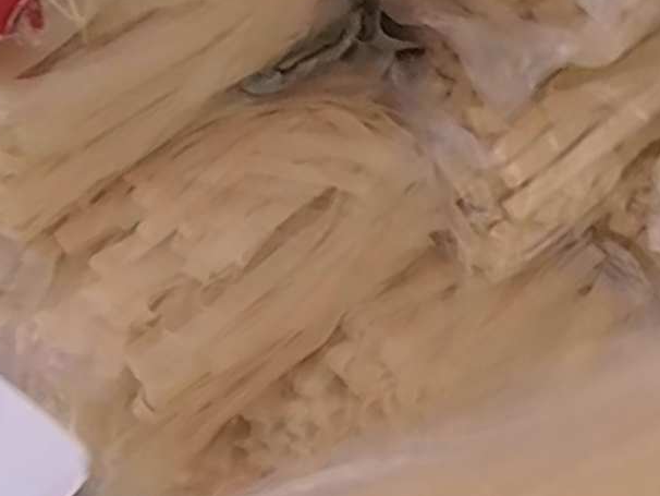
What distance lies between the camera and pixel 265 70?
57.5 cm

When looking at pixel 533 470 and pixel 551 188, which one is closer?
pixel 533 470

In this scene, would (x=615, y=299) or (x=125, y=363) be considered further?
(x=615, y=299)

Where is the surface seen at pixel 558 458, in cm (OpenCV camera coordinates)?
(13.8, 12.7, 46.1)

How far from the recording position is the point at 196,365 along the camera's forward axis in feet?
1.646

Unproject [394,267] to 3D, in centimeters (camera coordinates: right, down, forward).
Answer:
(5.3, 1.6, 62.6)

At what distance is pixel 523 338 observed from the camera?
65.1cm

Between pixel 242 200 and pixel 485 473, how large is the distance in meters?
0.251

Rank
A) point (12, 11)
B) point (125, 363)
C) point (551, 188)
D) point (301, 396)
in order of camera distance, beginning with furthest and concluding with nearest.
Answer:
point (551, 188), point (301, 396), point (125, 363), point (12, 11)

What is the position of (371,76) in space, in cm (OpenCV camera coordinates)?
(3.7, -15.1, 67.4)

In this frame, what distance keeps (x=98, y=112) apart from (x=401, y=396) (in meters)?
0.294

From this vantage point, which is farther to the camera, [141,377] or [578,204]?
[578,204]

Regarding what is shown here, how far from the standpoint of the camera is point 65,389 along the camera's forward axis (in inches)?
19.38

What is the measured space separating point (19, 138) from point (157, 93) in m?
0.096

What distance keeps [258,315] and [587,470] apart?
23.5 cm

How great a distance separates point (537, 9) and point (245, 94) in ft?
0.770

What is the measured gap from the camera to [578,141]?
0.655 m

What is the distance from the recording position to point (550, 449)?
467 mm

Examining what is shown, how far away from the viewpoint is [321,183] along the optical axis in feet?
1.920

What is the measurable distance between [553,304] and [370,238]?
191 mm

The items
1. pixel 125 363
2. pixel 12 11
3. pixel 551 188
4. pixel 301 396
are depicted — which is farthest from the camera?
pixel 551 188

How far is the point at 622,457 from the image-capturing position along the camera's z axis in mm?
456

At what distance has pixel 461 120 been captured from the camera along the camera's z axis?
684mm
